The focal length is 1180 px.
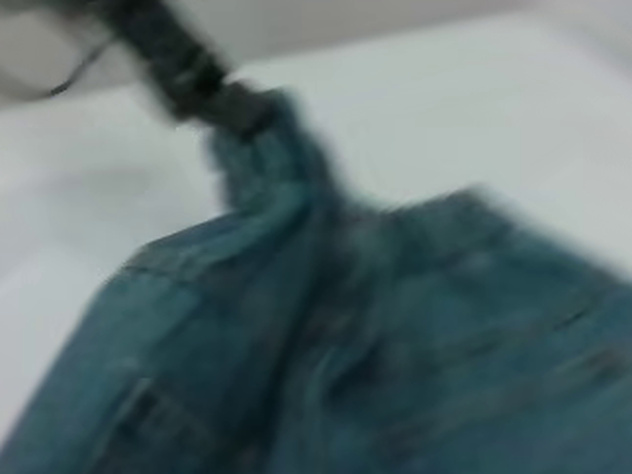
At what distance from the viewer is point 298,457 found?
47.0 centimetres

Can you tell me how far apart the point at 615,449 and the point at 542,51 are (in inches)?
18.84

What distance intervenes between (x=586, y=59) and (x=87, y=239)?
0.386 metres

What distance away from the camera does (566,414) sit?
493 mm

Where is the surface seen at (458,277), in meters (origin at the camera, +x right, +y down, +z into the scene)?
(0.073, 0.021, 0.603)

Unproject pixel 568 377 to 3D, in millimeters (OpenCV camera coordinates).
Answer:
(111, 61, 519)

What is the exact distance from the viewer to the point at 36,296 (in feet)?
2.058

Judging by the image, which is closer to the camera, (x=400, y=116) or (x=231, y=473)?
(x=231, y=473)

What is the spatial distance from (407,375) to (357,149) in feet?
0.854

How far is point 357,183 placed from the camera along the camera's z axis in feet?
2.350

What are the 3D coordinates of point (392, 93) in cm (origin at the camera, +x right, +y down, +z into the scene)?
(5.5, -10.3, 84.5)

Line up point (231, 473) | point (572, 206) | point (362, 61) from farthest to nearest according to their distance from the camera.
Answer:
point (362, 61), point (572, 206), point (231, 473)

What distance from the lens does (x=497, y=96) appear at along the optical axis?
2.685 feet

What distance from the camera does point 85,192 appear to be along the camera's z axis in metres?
0.739

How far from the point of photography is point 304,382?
20.03 inches

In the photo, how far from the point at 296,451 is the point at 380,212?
0.219 m

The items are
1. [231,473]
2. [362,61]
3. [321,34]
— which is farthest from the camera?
[321,34]

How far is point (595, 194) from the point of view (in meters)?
0.671

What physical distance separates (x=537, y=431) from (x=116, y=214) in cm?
32.0

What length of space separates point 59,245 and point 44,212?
0.051 m

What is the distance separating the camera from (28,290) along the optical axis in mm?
635

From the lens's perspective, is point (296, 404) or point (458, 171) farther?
point (458, 171)

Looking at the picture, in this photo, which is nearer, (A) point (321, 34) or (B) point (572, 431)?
(B) point (572, 431)
